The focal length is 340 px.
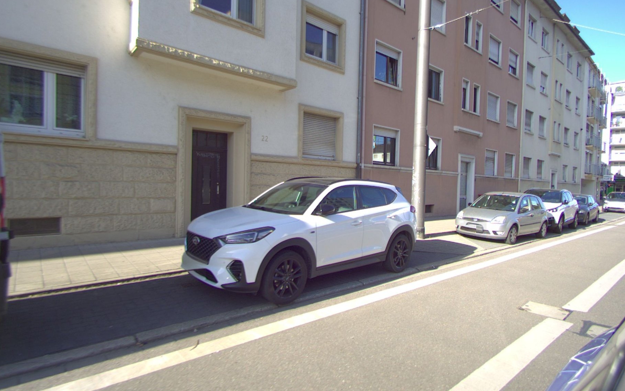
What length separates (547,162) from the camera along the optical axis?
2579cm

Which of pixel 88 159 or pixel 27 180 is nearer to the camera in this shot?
pixel 27 180

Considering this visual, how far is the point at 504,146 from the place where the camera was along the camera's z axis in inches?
808

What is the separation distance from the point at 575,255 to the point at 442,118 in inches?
356

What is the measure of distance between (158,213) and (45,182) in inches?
87.0

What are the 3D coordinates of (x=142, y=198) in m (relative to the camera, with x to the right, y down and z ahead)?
(-3.84, 0.06, 7.65)

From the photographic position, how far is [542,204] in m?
11.4

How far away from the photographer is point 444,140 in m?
16.0

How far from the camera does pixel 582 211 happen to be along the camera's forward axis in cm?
1513

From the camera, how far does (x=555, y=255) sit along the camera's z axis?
8.19 m

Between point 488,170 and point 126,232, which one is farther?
point 488,170

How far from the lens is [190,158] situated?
27.7 feet

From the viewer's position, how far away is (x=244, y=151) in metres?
9.23

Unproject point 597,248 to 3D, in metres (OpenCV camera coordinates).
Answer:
(7.65, 1.35, 9.25)

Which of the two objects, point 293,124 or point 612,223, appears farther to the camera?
point 612,223

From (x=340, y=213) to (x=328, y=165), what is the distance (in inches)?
243

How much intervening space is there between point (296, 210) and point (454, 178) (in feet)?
45.8

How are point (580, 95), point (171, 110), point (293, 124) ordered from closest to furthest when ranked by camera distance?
point (171, 110) → point (293, 124) → point (580, 95)

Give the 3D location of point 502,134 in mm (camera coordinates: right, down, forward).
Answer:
(11219, -3482, 20195)

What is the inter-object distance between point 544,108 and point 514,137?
5915mm

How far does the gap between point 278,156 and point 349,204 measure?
4.68m

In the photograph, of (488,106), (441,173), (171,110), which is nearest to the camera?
(171,110)

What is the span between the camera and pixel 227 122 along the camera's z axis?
894cm
